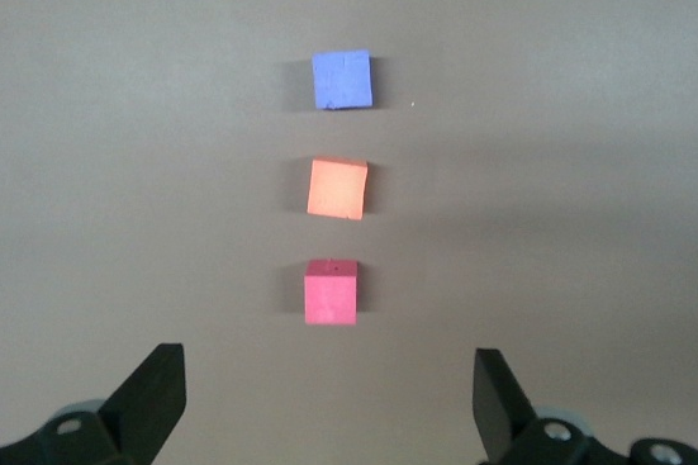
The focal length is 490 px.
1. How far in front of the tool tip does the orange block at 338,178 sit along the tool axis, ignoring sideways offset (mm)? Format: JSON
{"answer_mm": 388}
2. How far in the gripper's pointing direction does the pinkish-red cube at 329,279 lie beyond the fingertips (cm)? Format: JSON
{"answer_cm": 39.9}
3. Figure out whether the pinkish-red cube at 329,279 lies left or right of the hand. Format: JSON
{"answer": "left"}
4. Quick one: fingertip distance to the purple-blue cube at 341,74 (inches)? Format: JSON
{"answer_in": 16.2}
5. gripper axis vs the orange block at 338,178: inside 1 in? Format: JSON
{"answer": false}
